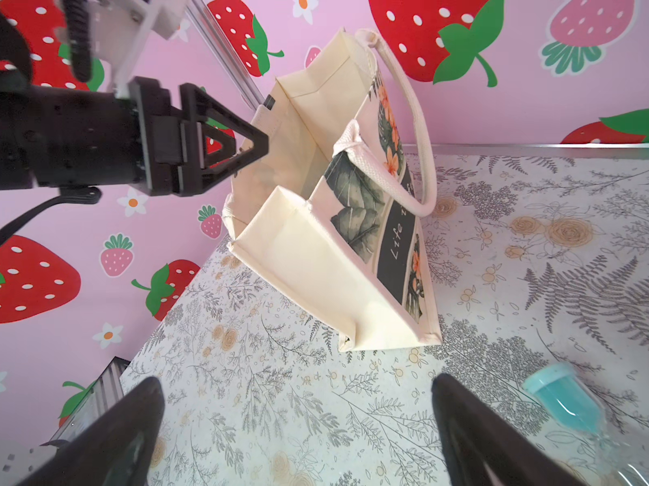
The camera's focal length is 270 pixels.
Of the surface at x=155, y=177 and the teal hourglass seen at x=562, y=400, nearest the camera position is the surface at x=155, y=177.
